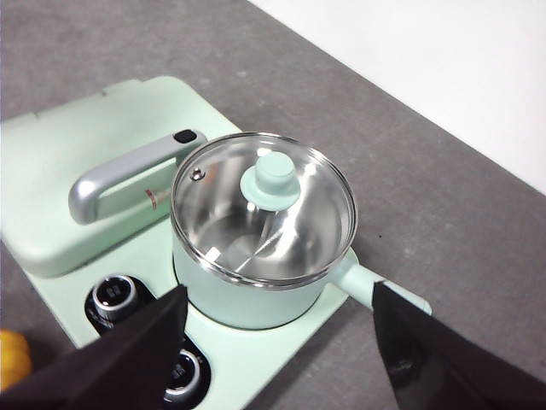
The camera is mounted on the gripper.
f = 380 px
Q1. The spot at (223, 87) is further than the spot at (6, 336) by how much, in inches? Just the number.
A1. 13.3

Q2. Compared with the lid at (264, 203), is the spot at (368, 261) closer to the camera? Write 1 for yes and 0 for no.
A2. 0

Q3. Let me know the depth of the spot at (326, 103). Report lengths in inches. Just the number.
A3. 26.6

Q4. Give me the range from the camera to the spot at (254, 308). Report lengths in inches. Just the number.
A4. 12.0

